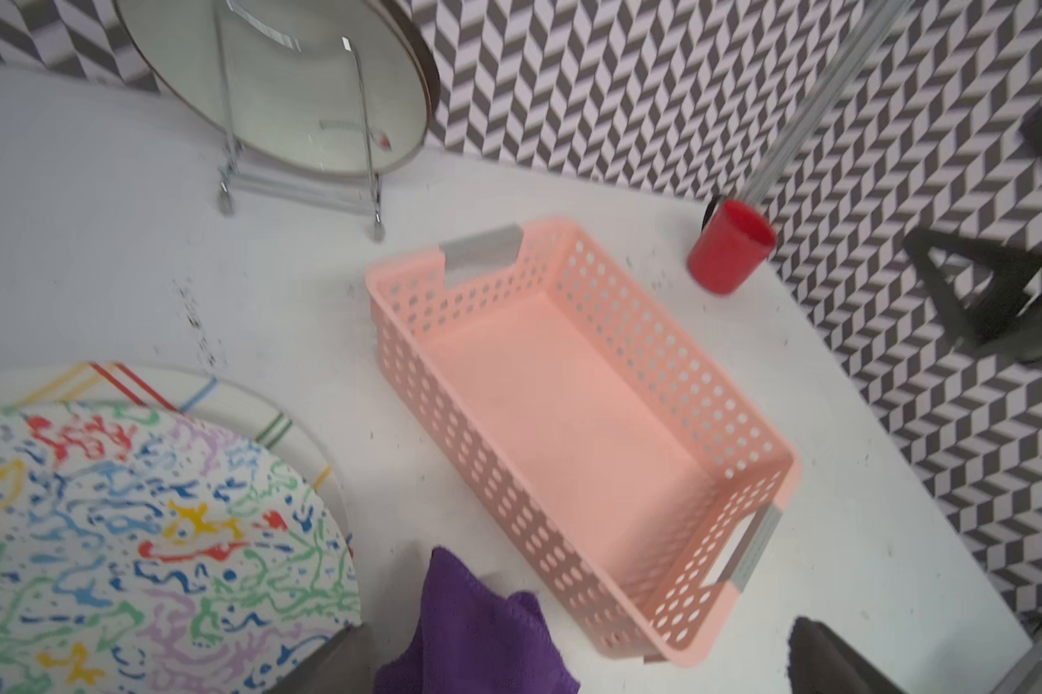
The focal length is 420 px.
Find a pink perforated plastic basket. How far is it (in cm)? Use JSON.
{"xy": [621, 458], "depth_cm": 37.5}
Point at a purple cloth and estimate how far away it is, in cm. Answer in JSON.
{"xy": [480, 684], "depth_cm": 21.6}
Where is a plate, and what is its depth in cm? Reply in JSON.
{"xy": [135, 565], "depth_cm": 19.7}
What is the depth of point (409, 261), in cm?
29.9
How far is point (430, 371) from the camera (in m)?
0.256
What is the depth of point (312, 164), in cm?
37.1
